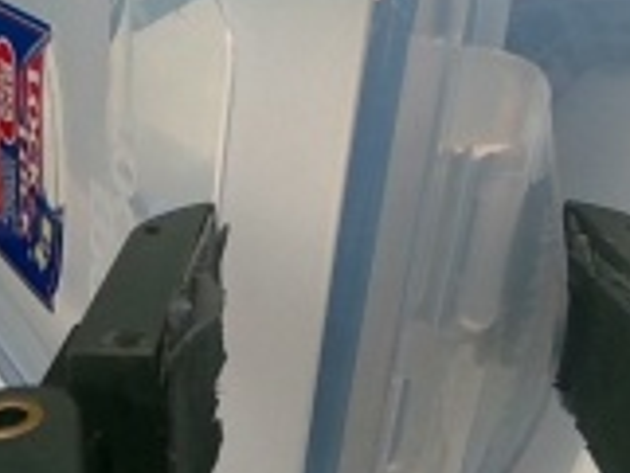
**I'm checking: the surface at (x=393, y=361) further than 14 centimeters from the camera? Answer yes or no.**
No.

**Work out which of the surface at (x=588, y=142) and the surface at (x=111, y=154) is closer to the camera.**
The surface at (x=588, y=142).

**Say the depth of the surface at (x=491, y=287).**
~9.9 centimeters.

